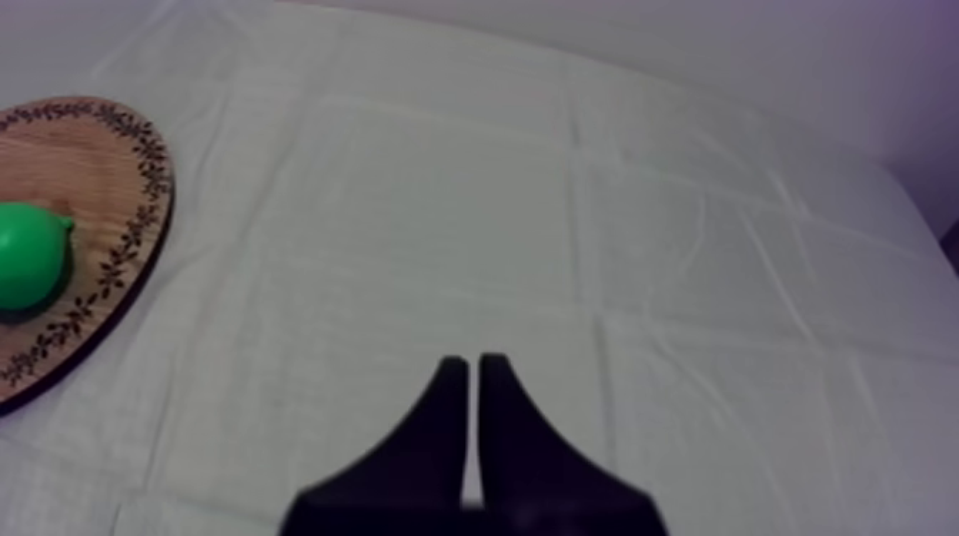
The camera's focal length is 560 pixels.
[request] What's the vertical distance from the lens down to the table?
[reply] approx. 0.266 m
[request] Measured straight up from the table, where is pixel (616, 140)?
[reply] approx. 0.000 m
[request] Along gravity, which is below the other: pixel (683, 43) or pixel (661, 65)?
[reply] pixel (661, 65)
